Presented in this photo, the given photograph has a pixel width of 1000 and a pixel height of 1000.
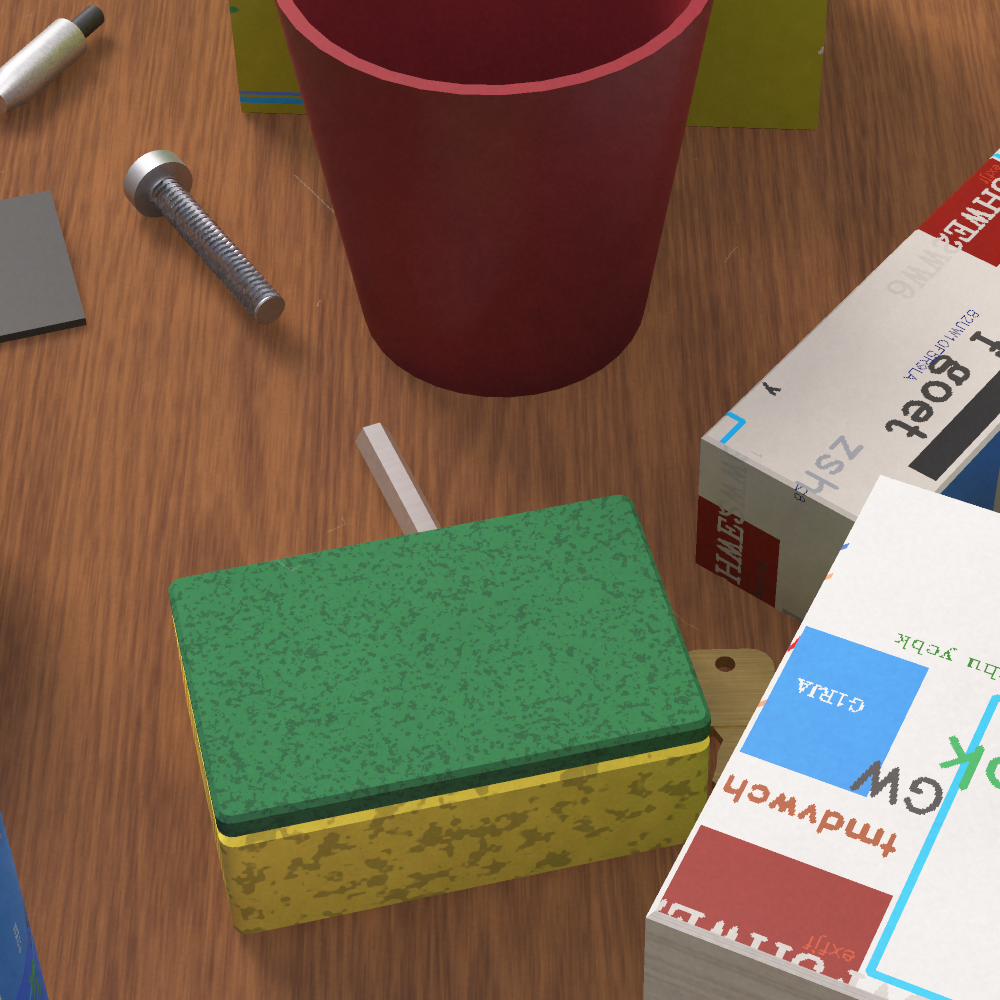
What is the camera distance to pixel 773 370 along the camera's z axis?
1.844ft

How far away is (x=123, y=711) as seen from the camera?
556 mm

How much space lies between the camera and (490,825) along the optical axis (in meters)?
0.511

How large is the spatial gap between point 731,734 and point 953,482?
0.212ft

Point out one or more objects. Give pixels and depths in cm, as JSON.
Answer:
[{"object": "sponge", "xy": [440, 711], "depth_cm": 50.7}]

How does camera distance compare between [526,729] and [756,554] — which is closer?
[526,729]

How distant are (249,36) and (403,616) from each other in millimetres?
195

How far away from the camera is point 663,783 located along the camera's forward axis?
51.4cm

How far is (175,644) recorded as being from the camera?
0.568 meters

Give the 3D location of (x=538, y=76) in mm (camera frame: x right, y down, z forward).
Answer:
(9, -94, 629)

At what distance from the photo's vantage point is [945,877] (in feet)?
1.004

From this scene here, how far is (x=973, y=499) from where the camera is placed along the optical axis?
0.557m

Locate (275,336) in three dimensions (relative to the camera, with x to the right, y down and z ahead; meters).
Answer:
(-0.050, -0.036, 0.627)

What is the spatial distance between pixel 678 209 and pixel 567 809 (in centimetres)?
18.9

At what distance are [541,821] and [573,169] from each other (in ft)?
0.428

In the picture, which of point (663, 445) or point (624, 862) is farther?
point (663, 445)

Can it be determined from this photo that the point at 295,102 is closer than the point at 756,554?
No

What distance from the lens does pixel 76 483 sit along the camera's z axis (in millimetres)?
598
